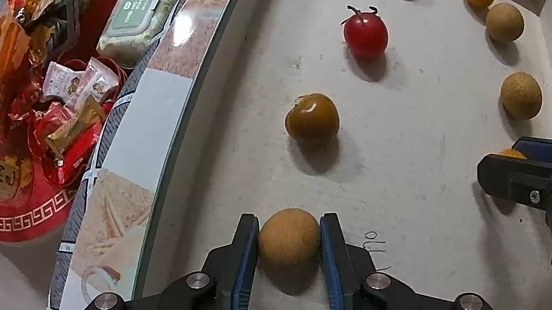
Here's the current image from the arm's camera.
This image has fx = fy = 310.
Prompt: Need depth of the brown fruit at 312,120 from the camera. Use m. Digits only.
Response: 0.122

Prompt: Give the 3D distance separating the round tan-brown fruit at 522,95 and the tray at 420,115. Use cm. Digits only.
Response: 5.9

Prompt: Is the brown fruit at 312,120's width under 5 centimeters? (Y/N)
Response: Y

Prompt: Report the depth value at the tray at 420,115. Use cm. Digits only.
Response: 14.1

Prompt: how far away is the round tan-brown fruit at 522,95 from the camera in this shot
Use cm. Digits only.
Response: 12.3

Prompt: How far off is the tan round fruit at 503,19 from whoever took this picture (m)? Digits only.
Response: 0.137

